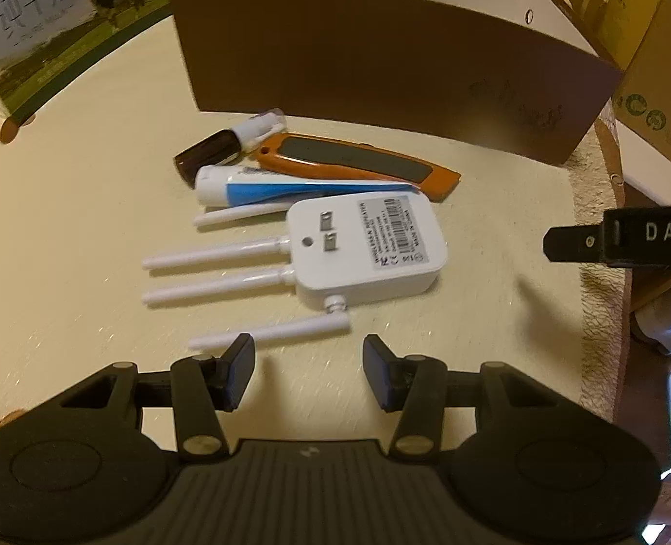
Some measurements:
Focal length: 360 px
**Question:** distance from camera to the white wireless repeater near (363,249)?
**Answer:** Somewhere near 19.7 cm.

**Question:** What's the depth of the point at (191,24) in this frame?
**Answer:** I'd estimate 20.0 cm.

**Question:** If I'm looking through this camera, how far away is the orange utility knife near (354,164)?
**Answer:** It's about 24.2 cm away.

**Question:** Which has more distance from the camera: the white cap near (252,131) or the point at (149,421)?
**Answer:** I'd go with the white cap near (252,131).

**Question:** How far back from the lens is the point at (499,317)?
**Answer:** Maybe 22.1 cm.

**Question:** Report the depth value at the printed carton near (48,18).
**Answer:** The depth is 22.3 cm.

**Question:** How far is the orange utility knife near (354,164) located from the white cap near (252,131)?
**Answer:** Roughly 8.1 cm in a straight line.

**Question:** From the camera's point of view, which is nearer: the point at (357,293) or the point at (587,271)?
**Answer:** Should be the point at (357,293).

